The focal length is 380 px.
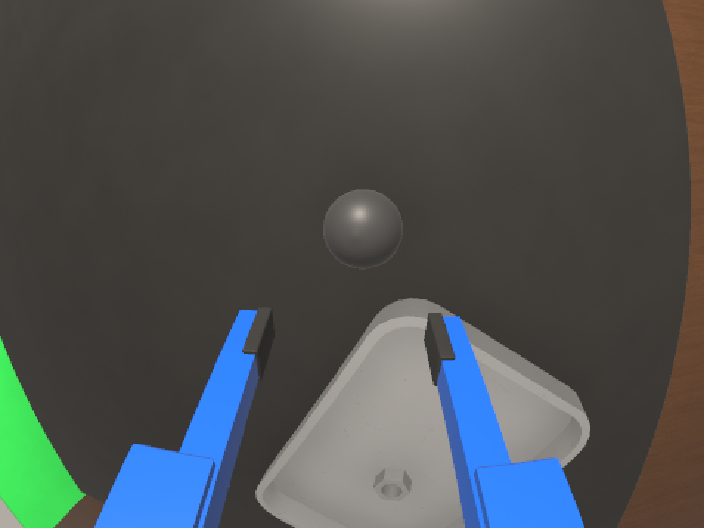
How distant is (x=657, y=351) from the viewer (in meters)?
0.203

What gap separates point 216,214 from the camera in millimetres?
245

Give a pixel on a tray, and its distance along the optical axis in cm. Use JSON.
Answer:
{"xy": [408, 440], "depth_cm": 26.0}

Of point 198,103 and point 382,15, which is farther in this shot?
point 198,103

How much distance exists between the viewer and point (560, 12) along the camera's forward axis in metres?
0.163

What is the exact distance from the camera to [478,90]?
0.189 metres

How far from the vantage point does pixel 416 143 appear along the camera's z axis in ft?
0.674

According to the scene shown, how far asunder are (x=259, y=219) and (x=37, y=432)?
554mm

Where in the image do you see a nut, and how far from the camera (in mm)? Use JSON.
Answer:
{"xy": [391, 490], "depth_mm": 271}

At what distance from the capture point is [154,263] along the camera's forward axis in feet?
0.883

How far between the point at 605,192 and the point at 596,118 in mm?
43

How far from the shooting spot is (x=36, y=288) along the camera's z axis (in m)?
0.323

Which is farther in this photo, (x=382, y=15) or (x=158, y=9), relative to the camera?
(x=158, y=9)

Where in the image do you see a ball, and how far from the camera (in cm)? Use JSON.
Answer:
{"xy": [362, 229], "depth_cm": 18.3}

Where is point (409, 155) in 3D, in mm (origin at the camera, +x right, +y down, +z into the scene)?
(33, -61, 208)

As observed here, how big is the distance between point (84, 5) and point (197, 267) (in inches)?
10.35

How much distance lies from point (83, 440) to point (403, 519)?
0.423 m

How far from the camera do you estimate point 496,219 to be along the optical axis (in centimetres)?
20.7

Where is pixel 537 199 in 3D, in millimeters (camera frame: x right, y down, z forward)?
(107, -37, 199)
